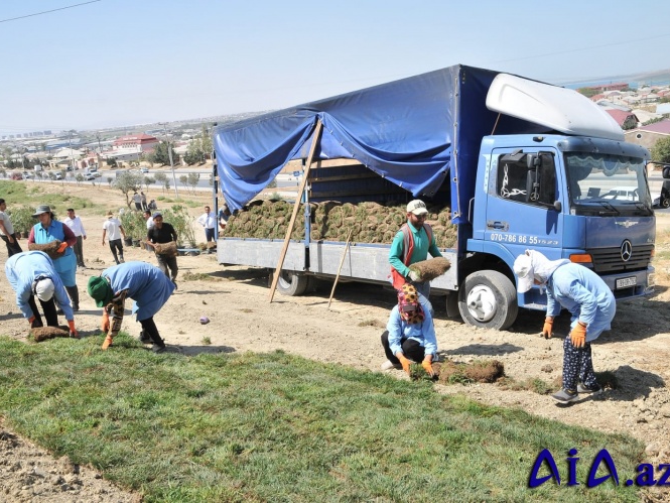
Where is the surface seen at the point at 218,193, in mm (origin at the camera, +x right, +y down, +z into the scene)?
(-2791, -1396, 14862)

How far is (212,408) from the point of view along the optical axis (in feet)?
18.2

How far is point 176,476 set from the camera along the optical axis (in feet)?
14.2

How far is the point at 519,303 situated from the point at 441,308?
2.45 metres

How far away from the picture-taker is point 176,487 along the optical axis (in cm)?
417

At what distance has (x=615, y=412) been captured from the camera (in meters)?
5.77

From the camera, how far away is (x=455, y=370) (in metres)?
6.70

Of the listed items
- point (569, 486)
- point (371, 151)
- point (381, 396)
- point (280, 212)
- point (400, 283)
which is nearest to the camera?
point (569, 486)

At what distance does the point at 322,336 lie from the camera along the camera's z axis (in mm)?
9110

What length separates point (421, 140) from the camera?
973 centimetres

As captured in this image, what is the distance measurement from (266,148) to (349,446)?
9.18m

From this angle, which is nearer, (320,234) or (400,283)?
(400,283)

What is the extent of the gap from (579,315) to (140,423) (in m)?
4.08

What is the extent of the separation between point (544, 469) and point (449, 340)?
4.28m

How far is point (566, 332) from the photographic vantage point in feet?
29.8

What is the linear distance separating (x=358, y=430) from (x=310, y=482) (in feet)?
3.09

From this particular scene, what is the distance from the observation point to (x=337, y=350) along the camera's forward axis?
832 cm

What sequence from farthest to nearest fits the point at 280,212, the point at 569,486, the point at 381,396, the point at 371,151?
the point at 280,212 → the point at 371,151 → the point at 381,396 → the point at 569,486

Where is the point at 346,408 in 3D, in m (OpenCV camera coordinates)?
(0.10, 1.41, 5.59)

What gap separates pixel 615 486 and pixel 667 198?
260 inches

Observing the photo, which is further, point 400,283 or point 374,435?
point 400,283

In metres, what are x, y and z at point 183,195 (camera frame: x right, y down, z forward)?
(-11.64, -4.35, 47.95)

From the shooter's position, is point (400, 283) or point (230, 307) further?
point (230, 307)
